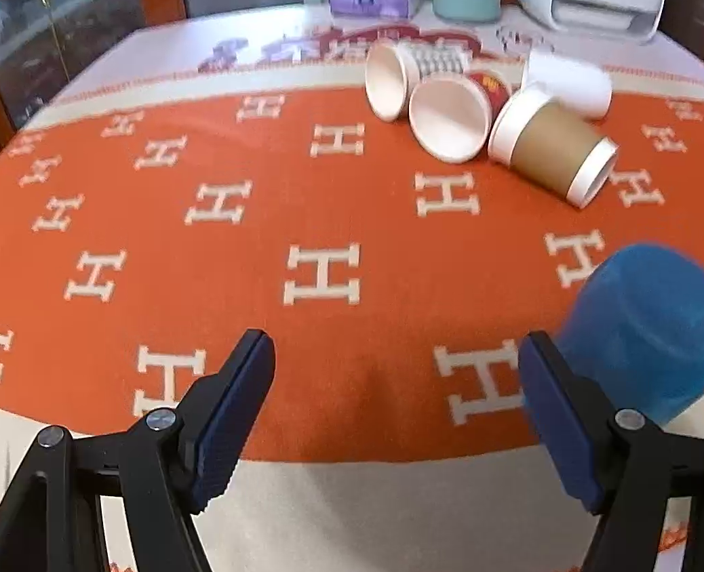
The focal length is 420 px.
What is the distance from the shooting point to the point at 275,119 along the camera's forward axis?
38.5 cm

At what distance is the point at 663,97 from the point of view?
402 mm

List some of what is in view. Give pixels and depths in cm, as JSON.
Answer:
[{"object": "cup", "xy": [653, 328], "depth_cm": 11.0}]

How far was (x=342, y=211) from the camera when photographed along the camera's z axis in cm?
30.0

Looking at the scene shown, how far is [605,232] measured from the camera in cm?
26.9

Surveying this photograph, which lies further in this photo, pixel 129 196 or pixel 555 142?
pixel 129 196

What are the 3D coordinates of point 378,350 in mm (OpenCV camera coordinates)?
(14, 36, 231)

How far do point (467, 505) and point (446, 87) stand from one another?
0.288 metres

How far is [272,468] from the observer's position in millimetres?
193

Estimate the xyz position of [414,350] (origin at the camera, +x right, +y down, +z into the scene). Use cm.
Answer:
(3.4, 3.6, 22.9)

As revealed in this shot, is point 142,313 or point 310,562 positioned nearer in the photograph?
point 310,562

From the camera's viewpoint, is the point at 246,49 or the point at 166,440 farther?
the point at 246,49

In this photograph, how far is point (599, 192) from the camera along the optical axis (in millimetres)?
296

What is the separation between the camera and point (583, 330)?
135 mm

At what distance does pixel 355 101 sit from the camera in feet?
1.305

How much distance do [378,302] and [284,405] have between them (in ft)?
0.273

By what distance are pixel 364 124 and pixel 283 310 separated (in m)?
0.211

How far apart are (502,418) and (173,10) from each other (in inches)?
35.44
